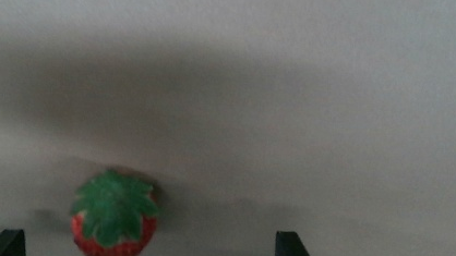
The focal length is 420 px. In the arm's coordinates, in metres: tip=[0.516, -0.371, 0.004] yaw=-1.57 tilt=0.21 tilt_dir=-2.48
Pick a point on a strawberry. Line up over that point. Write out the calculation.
Strawberry: pixel (115, 209)
Going straight down, the gripper lands at: (150, 229)
Error right in the picture: about -0.013 m
Error up in the picture: about 0.021 m
Picture right, in the arm's axes = (cos(yaw), sin(yaw)) = (cos(-1.57), sin(-1.57)) = (0.001, -1.000)
Picture up, in the arm's axes = (-sin(yaw), cos(yaw)) = (1.000, 0.001)
Move = error right * picture right + error up * picture up = -0.013 * (0.001, -1.000) + 0.021 * (1.000, 0.001) = (0.021, 0.013) m
Goal = tip + move = (0.516, -0.371) + (0.021, 0.013) = (0.537, -0.358) m
Distance to move = sqrt(0.021^2 + 0.013^2) = 0.025 m
Already lined up (within 0.02 m)? 0.025 >= 0.02, so no
